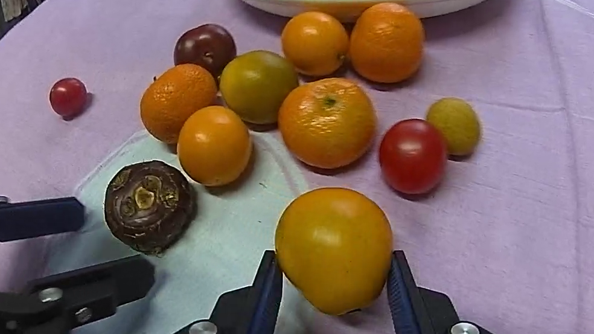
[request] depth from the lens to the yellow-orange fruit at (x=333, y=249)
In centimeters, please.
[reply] 10.2 centimeters
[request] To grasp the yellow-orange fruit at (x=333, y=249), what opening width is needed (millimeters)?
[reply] 38 millimeters
